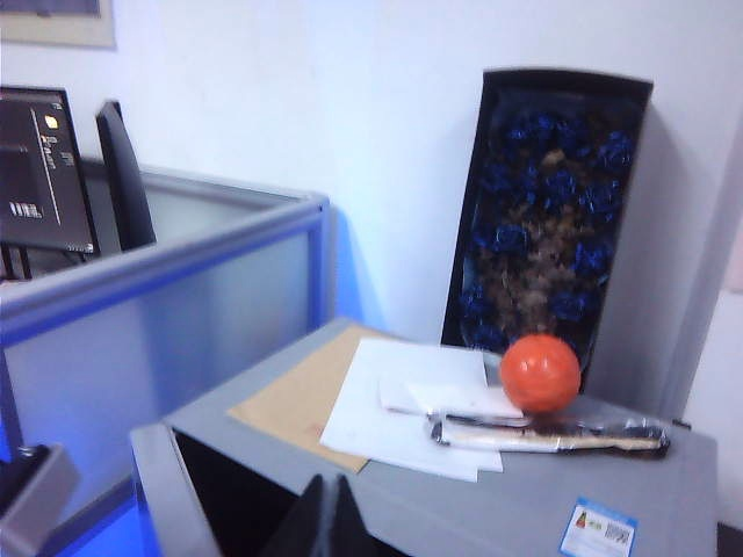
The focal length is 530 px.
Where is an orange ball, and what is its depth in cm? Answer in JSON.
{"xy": [540, 373], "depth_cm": 50.1}
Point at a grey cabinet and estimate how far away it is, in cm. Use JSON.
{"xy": [651, 493], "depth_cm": 43.8}
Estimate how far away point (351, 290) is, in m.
1.055
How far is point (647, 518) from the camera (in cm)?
41.1
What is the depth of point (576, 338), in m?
0.730
